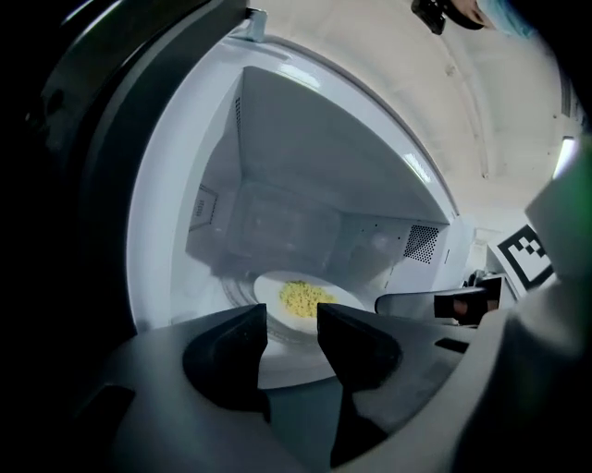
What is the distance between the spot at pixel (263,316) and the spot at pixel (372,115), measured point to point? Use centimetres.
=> Around 15 centimetres.
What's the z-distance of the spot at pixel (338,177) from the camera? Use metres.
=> Close to 0.17 metres.
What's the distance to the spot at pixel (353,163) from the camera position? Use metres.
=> It's roughly 0.12 metres from the lens.
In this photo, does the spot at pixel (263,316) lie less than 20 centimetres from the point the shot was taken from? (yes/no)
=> yes
